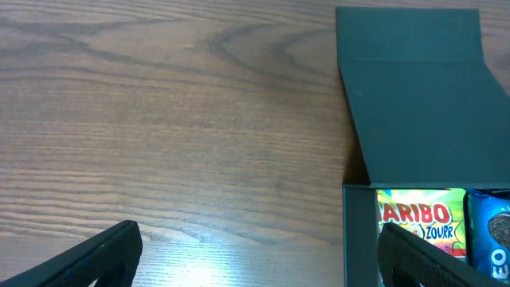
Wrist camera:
Question: Should you shift left or right to be lined up with the Oreo packet seen at <488, 214>? Tell me briefly.
Answer: For the Oreo packet seen at <488, 214>, it's right.

Question: What forward distance along the tool axis separates the fingertips from the Oreo packet seen at <488, 214>? [cm] Tell me briefly.
Answer: Still 15.1 centimetres.

